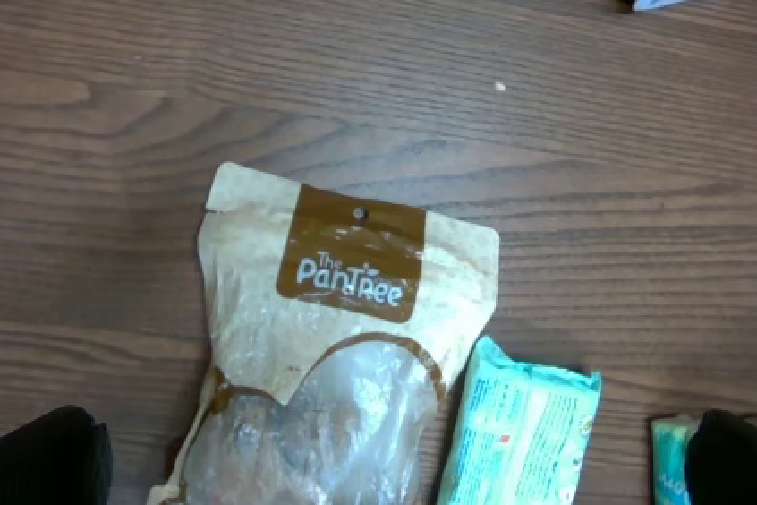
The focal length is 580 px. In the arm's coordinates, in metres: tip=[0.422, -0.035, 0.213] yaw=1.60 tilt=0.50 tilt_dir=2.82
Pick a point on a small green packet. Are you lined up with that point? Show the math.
Small green packet: at (673, 430)
Spot straight below the gripper: (306, 311)
Offset right in the picture ≈ 0.212 m
Offset up in the picture ≈ -0.074 m
Picture right, in the arm's axes = (cos(yaw), sin(yaw)) = (cos(1.60), sin(1.60)) = (-0.029, 1.000)
Picture up, in the arm's axes = (-sin(yaw), cos(yaw)) = (-1.000, -0.029)
Move = offset right · picture right + offset up · picture up = 0.212 · (-0.029, 1.000) + (-0.074) · (-1.000, -0.029) = (0.068, 0.214) m
New position = tip + move = (0.422, -0.035) + (0.068, 0.214) = (0.490, 0.179) m
Length of the move = √(0.068² + 0.214²) = 0.225 m
Lined up (within 0.02 m)? 0.225 ≥ 0.02, so no
